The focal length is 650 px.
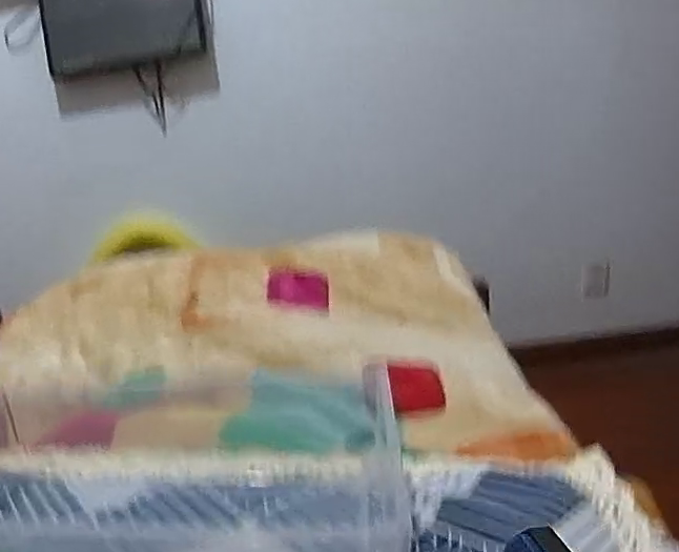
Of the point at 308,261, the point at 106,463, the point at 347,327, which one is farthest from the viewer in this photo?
the point at 308,261

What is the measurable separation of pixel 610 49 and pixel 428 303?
1.238 metres

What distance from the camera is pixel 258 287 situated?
2.916ft

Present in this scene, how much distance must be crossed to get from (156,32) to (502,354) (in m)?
1.135

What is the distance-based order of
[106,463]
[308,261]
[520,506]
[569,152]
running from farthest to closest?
1. [569,152]
2. [308,261]
3. [106,463]
4. [520,506]

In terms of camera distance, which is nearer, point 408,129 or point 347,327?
point 347,327

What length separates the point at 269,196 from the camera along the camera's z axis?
5.502 feet

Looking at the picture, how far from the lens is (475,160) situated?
1.720 metres

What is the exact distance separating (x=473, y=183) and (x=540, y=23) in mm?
493

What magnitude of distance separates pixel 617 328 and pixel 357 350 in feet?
4.784

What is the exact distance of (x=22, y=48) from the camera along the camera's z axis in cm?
147.7

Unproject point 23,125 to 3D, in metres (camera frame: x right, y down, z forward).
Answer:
(-0.805, -0.416, 1.532)

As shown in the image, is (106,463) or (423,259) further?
(423,259)

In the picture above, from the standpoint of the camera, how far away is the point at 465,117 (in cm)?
168.4

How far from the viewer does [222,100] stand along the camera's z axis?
62.62 inches

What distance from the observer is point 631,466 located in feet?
4.590

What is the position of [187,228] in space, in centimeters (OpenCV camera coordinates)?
(-39.4, -12.7, 167.1)

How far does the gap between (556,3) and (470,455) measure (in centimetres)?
148.3

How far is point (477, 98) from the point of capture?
167.1 cm

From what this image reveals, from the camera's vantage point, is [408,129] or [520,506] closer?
[520,506]

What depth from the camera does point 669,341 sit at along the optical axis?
6.377 ft

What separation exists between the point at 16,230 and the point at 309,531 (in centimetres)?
162.7

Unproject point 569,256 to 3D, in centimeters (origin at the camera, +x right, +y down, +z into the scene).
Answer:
(67.7, -7.1, 183.2)
